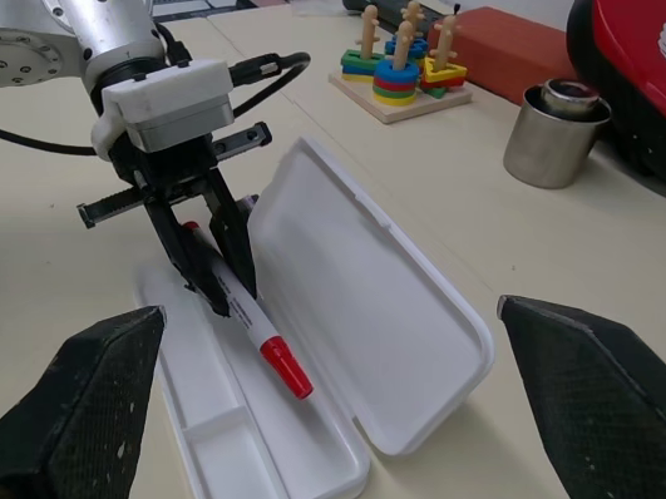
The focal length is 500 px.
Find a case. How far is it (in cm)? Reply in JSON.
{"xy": [391, 347], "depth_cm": 25.8}
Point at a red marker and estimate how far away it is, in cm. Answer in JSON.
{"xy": [245, 307], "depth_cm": 27.7}
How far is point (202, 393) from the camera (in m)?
0.287
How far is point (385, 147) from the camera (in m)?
0.514
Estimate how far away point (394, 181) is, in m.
0.468
